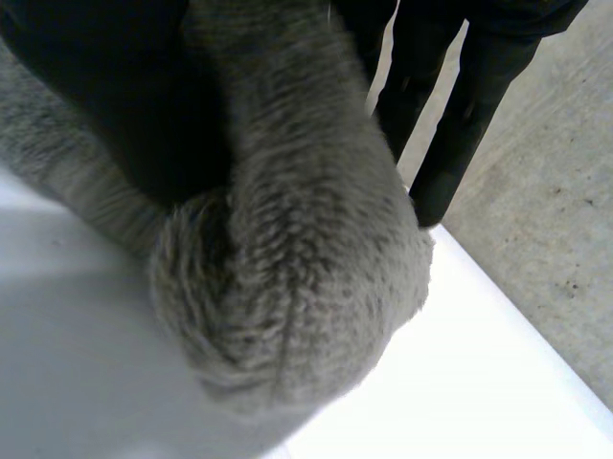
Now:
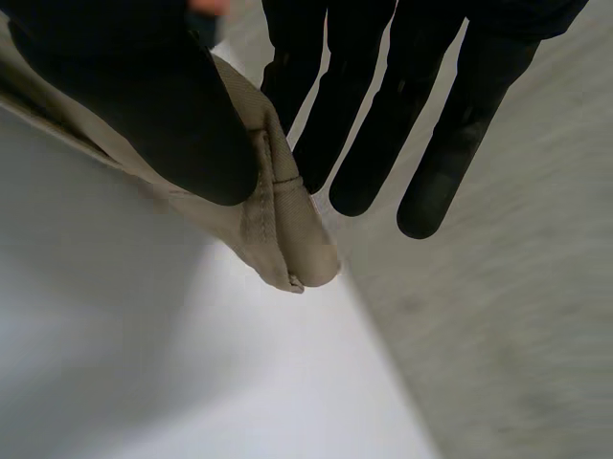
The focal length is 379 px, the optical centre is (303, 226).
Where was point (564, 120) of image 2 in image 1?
out of view
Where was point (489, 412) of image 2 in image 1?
out of view
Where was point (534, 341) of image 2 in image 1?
out of view
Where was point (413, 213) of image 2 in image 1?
moved
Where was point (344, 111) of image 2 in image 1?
moved
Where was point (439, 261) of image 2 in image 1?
[595, 235]
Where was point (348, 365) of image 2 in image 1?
[545, 366]
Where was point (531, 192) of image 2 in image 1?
out of view
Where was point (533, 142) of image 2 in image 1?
out of view
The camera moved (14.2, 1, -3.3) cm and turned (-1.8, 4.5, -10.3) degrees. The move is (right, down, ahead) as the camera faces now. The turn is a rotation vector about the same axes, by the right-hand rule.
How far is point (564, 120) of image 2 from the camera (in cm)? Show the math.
Same point in image 1: out of view, so can't triangulate
Estimated depth ≈ 50.9 cm
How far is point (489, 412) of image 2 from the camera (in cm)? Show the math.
Same point in image 1: out of view, so can't triangulate
Estimated depth ≈ 51.4 cm
